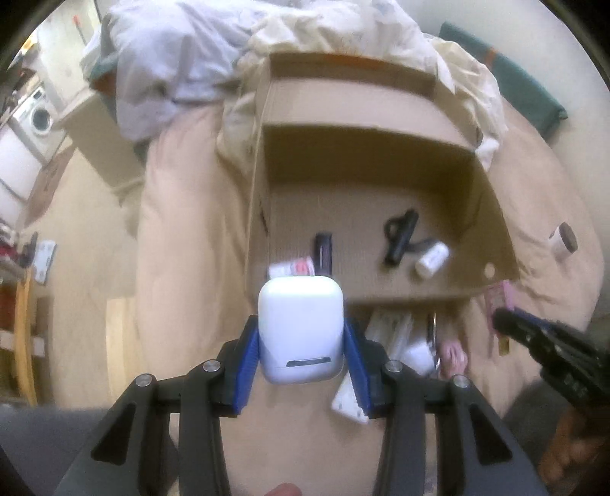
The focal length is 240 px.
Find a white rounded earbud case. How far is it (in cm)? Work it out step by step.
Location: (299, 309)
Edges: (259, 329), (342, 329)
Span in pixels = 342 - 259 = 83 px
True span ≈ 3.9 cm
Depth = focal length · true span / span in pixels = 240 · 3.9 / 83 = 11.3 cm
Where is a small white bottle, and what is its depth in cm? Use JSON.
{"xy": [437, 255], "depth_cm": 25.3}
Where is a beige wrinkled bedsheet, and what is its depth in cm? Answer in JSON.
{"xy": [193, 305], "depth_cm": 24.7}
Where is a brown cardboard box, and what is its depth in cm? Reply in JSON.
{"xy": [361, 142], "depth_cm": 23.6}
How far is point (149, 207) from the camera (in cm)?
29.8
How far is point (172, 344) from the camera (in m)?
0.228
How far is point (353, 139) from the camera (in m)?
0.233
